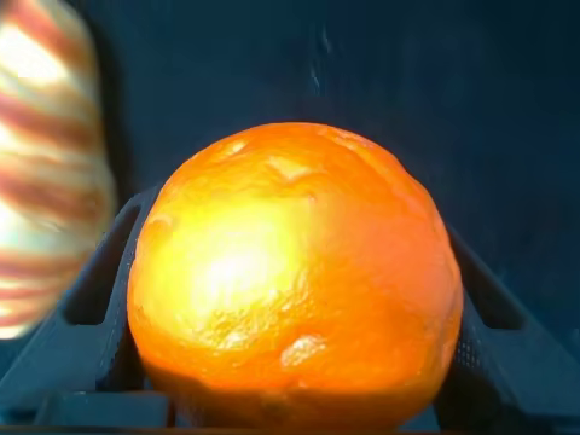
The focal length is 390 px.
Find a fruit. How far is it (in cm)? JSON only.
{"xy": [294, 306], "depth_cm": 6.2}
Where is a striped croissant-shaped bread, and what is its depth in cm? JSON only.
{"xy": [6, 207], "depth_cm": 13.7}
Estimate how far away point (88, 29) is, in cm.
15.6
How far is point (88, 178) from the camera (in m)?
0.157
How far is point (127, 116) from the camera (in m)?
0.167
